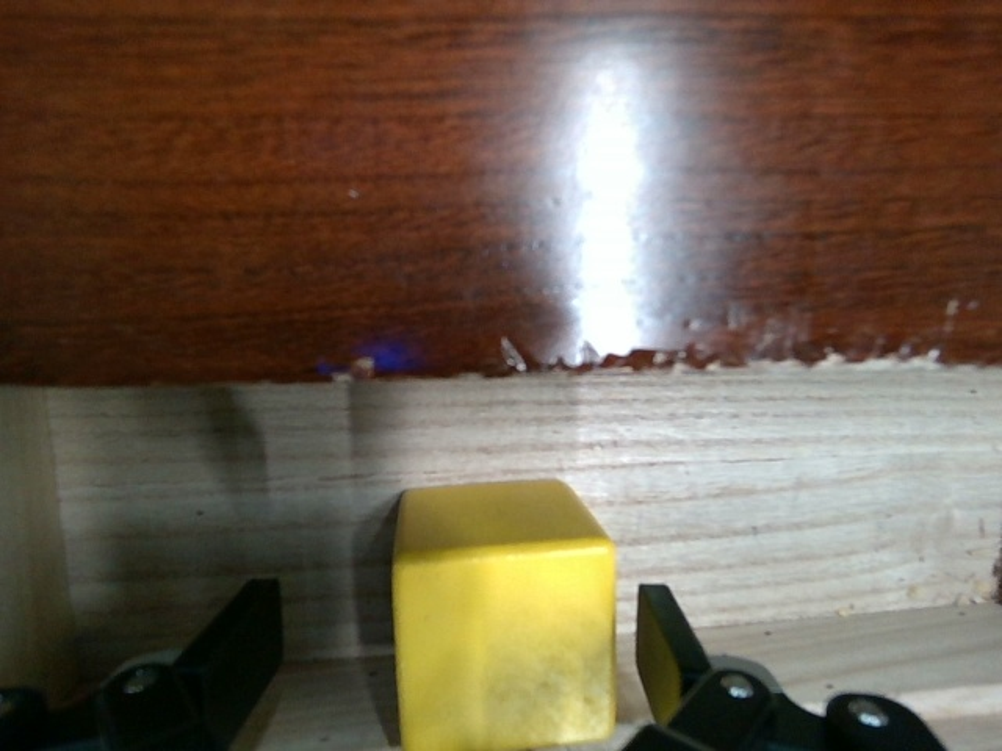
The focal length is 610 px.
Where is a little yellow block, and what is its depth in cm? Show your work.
Pixel: (503, 564)
Endpoints: (393, 615), (614, 615)
Span in the image = 614 - 393 = 221 px
True span ≈ 4.9 cm
Depth = focal length * true span / span in the image = 610 * 4.9 / 221 = 13.5 cm
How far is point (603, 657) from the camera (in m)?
0.136
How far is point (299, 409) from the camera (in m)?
0.168
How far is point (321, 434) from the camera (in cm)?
17.0
